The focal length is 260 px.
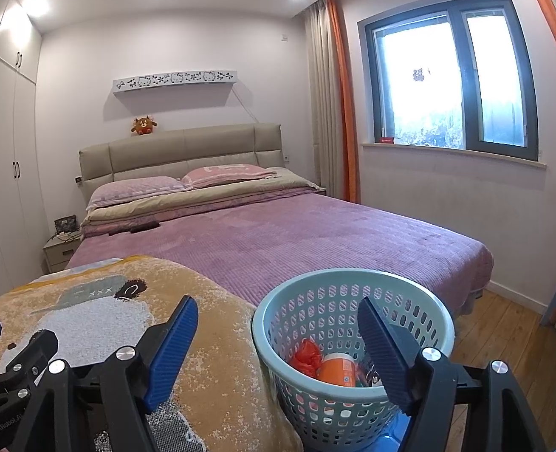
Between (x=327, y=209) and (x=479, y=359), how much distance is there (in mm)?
1213

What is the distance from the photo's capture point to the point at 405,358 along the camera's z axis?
7.2 centimetres

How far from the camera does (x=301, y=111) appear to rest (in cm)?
268.4

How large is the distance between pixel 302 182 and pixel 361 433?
1.851 metres

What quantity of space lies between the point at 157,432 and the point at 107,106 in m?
2.506

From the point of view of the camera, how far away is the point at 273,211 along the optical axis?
61.35 inches

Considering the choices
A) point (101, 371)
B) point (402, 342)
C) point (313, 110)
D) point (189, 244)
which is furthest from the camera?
point (313, 110)

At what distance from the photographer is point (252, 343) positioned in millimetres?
263

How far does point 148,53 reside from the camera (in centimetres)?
182.2

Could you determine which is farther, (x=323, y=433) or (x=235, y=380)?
(x=323, y=433)

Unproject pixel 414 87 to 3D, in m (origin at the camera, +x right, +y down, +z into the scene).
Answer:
(1.123, -1.157, 1.733)

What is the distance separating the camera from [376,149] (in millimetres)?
2136

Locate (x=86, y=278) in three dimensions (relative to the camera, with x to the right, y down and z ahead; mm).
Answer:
(-356, 92, 383)

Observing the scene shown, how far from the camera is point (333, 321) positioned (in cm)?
44.6

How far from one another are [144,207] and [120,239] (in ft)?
0.992

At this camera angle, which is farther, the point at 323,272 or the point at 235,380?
the point at 323,272

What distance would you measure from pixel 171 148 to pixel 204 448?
7.289 feet

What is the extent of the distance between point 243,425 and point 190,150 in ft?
7.282

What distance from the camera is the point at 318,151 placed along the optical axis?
2736 mm

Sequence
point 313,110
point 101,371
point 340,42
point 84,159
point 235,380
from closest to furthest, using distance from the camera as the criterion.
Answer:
point 101,371, point 235,380, point 84,159, point 340,42, point 313,110

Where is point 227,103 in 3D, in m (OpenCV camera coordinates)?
(-0.496, -1.201, 2.325)

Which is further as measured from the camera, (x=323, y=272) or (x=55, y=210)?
(x=55, y=210)

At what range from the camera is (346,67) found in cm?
211.2
